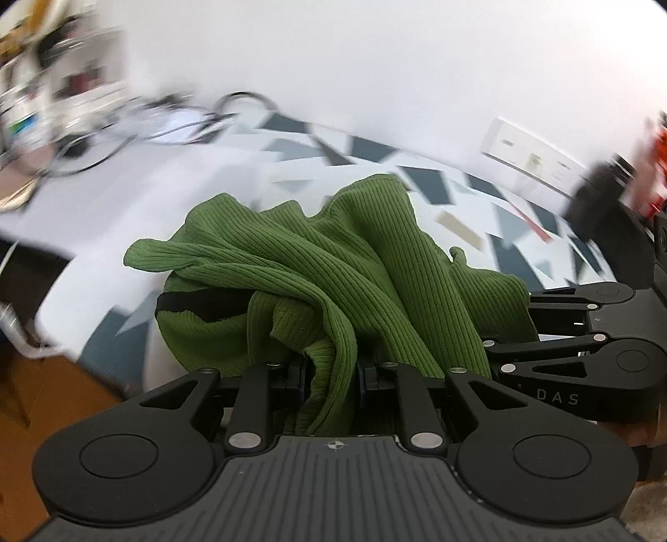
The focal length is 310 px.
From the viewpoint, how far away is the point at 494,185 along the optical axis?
0.615 meters

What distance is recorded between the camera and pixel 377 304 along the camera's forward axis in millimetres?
119

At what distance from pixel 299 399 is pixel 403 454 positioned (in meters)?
0.048

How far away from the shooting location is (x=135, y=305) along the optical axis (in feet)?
0.796

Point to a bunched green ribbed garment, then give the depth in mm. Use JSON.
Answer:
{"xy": [334, 274], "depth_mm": 123}

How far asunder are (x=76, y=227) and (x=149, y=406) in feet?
1.226

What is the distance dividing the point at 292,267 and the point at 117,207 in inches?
13.29

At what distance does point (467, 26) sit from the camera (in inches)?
16.08

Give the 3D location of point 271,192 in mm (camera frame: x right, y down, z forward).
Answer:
(-86, -108, 399)

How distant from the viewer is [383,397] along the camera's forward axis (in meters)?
0.094

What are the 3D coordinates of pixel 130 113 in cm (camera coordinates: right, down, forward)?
(-45.2, -35.3, 50.1)

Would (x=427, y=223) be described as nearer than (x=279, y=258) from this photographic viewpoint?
No

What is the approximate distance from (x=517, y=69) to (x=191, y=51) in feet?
2.298

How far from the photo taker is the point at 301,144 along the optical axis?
0.523m

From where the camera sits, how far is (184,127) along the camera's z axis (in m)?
0.521

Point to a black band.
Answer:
(196,302)

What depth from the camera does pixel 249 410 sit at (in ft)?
0.229

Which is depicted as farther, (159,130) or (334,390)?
(159,130)

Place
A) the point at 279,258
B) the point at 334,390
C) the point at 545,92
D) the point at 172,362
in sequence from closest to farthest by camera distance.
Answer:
1. the point at 334,390
2. the point at 279,258
3. the point at 172,362
4. the point at 545,92
